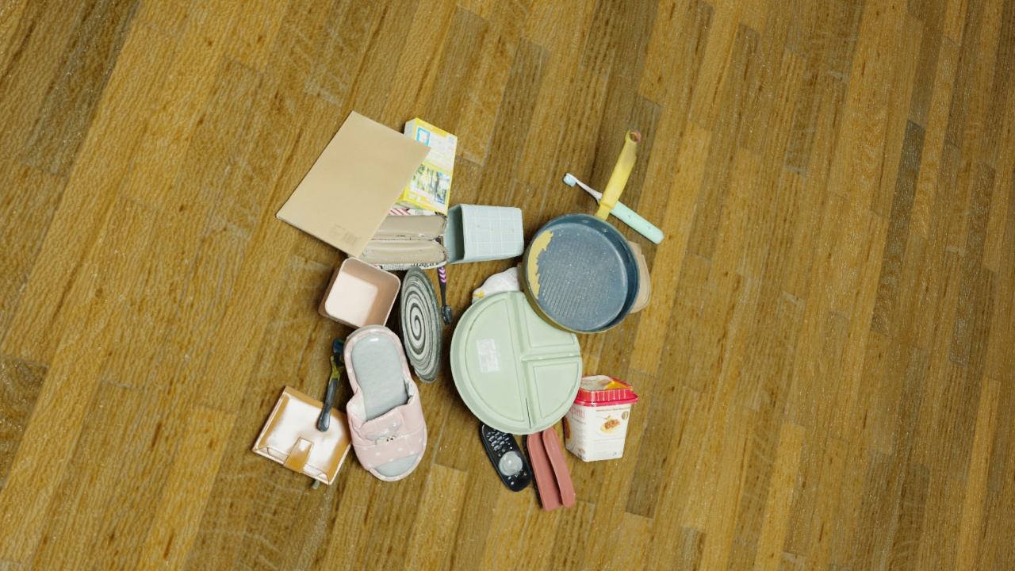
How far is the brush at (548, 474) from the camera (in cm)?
121.4
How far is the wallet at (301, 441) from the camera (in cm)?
108.6
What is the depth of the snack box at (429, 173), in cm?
116.9
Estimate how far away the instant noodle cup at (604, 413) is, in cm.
123.8
